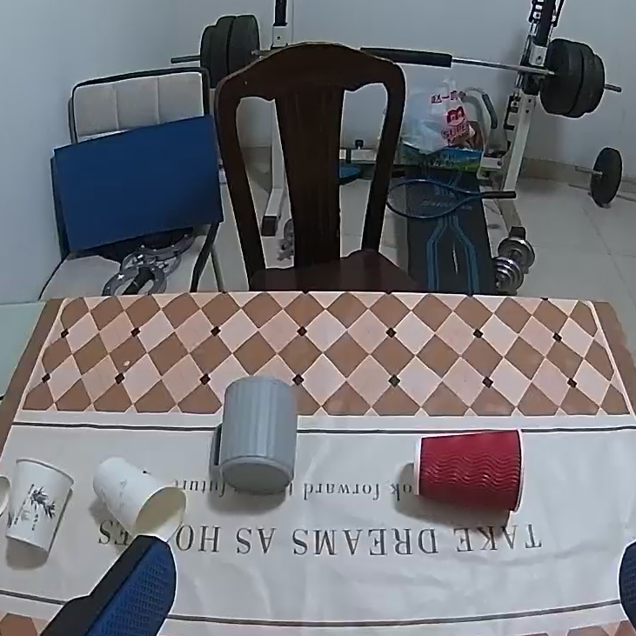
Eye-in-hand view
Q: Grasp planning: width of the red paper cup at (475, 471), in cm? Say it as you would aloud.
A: Eleven centimetres
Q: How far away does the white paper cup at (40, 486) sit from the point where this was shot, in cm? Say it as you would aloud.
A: Forty-seven centimetres
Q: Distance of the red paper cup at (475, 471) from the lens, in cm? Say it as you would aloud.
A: Fifty-three centimetres
